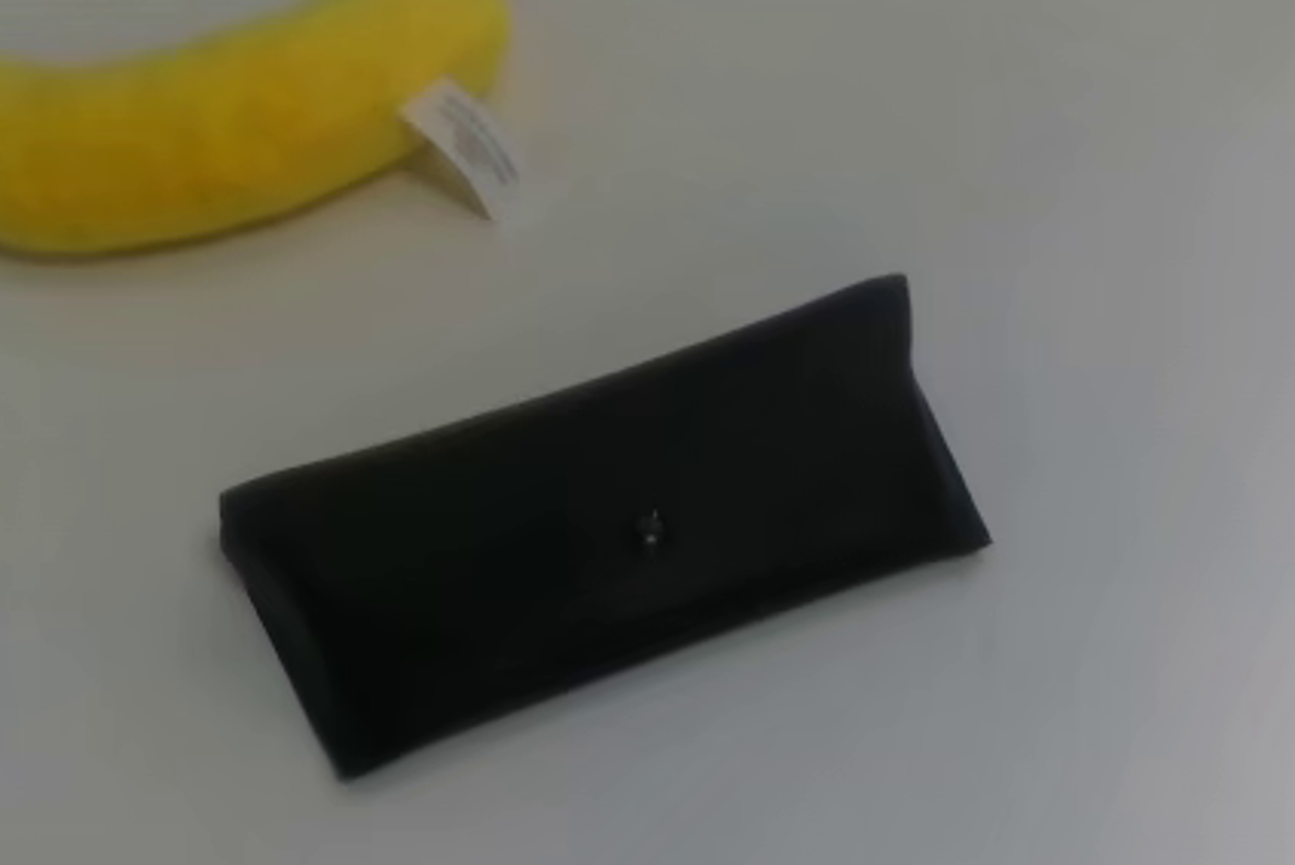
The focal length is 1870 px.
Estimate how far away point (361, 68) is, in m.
0.47
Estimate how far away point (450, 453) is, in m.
0.44
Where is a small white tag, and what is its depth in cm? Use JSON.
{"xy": [447, 114], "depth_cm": 48.4}
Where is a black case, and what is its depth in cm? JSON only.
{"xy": [447, 576], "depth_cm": 42.1}
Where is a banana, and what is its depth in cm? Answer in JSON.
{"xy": [218, 132], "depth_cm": 45.9}
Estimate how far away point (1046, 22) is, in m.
0.53
